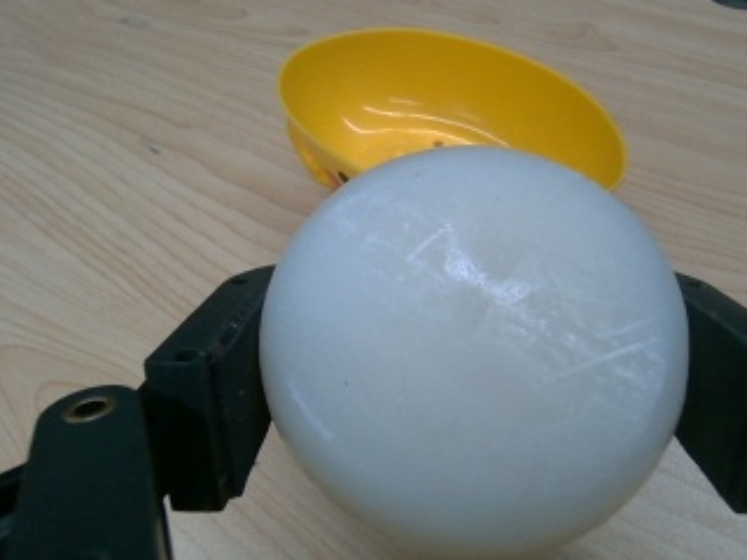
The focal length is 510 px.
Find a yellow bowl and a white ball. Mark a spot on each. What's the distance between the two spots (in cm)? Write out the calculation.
Yellow bowl: pixel (391, 92), depth ~ 20.5 cm
White ball: pixel (475, 344), depth ~ 6.7 cm
Offset across the image ~ 8.6 cm
Depth offset = 20.5 - 6.7 = 13.8 cm
Total distance = sqrt(offset across the image**2 + depth offset**2) = sqrt(8.6**2 + 13.8**2) = 16.3 cm
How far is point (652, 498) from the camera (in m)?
0.149
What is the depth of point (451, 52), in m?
0.192
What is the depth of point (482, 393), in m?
0.066
